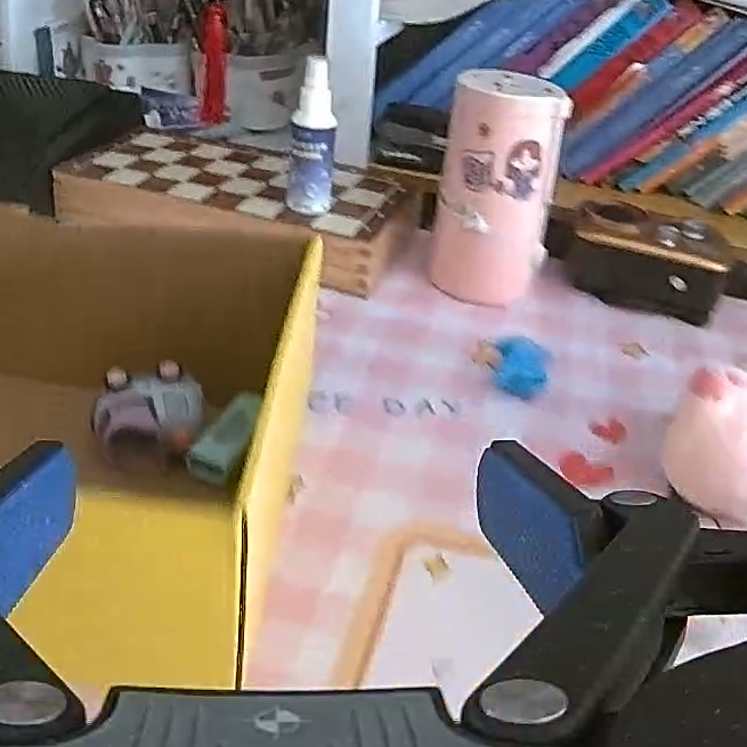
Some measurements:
### Which side of the photo is the pink cylindrical tin near (508, 120) on, right or left?
right

### Suppose a camera move to centre the small blue toy near (520, 362) is too small. Which side of centre will the small blue toy near (520, 362) still be on, left or right?
right

### With the camera looking straight north, which compass direction, east or west, leads from the small blue toy near (520, 362) toward the pink plush toy near (736, 444)?
east

